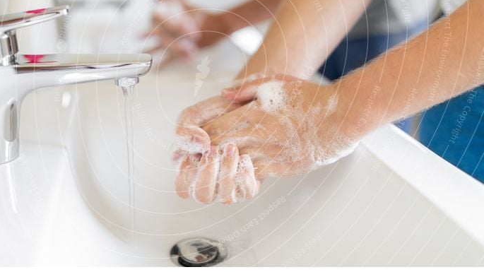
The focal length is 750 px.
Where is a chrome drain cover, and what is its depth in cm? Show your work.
Pixel: (198, 252)
Edges: (170, 253), (226, 251)
Size in pixels = sqrt((226 - 170)^2 + (253 - 251)^2) = 56 px
Physical size ≈ 6.6 cm
Distance = focal length * physical size / size in pixels = 750 * 6.6 / 56 = 88.4 cm
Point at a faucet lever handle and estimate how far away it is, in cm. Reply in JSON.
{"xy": [1, 34], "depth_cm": 73.9}
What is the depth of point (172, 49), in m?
1.137
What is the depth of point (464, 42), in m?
0.772
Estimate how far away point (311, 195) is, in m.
0.905
